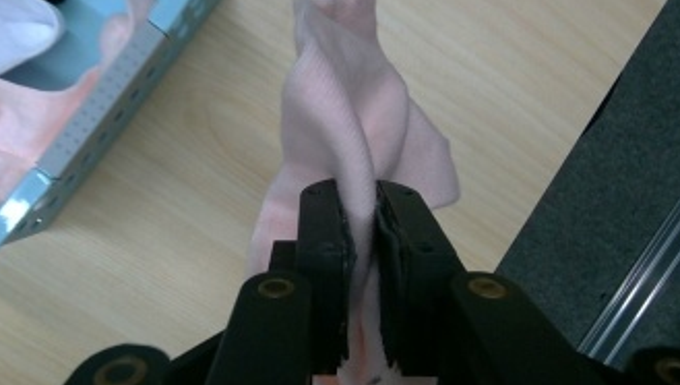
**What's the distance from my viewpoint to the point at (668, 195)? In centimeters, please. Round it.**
about 102 cm

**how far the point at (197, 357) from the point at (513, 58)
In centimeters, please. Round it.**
about 29 cm

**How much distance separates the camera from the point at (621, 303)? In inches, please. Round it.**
about 40 in

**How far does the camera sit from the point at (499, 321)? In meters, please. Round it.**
about 0.06 m

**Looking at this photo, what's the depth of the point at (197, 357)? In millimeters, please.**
about 67 mm

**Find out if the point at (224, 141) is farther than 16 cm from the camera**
yes

